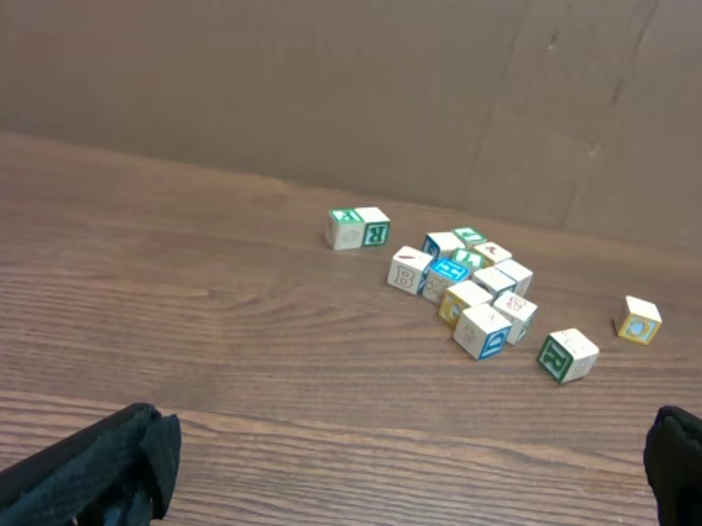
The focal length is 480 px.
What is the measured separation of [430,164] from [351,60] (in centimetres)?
15.7

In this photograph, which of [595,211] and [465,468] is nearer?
[465,468]

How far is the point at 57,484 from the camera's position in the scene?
0.074 m

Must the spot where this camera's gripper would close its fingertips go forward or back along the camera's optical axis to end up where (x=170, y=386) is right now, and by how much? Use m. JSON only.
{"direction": "forward", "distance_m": 0.211}

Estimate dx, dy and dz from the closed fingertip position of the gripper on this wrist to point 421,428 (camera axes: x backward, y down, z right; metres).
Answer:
(-0.208, 0.073, 0.038)

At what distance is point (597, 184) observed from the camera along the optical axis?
23.66 inches

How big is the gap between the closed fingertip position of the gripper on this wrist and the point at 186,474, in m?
0.204

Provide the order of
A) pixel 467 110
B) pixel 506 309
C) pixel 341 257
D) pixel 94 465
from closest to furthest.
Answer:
pixel 94 465 → pixel 506 309 → pixel 341 257 → pixel 467 110

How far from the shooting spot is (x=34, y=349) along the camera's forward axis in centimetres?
31.6

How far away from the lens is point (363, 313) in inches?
15.61

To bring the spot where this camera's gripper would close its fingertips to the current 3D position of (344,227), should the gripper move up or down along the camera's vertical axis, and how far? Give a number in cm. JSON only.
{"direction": "up", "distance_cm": 6.9}

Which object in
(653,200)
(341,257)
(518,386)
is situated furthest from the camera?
(653,200)

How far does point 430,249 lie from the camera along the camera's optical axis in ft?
1.516

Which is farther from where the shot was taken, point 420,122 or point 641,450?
point 420,122

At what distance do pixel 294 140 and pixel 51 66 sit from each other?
0.285m

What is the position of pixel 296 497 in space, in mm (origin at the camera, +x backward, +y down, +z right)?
(-254, 124, -29)

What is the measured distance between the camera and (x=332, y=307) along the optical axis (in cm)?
39.8

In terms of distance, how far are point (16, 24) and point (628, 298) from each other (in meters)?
0.708

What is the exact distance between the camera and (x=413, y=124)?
22.68 inches

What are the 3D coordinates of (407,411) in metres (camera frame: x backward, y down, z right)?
(-0.315, 0.099, 0.038)

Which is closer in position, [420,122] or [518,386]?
[518,386]

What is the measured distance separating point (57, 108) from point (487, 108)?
518 mm

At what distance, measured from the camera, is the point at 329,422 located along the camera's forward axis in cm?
29.8

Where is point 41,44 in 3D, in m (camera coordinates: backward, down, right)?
(-0.566, -0.246, -0.346)

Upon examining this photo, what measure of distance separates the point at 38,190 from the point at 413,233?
1.241ft

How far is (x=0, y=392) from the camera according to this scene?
0.938 feet

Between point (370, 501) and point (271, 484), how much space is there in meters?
0.054
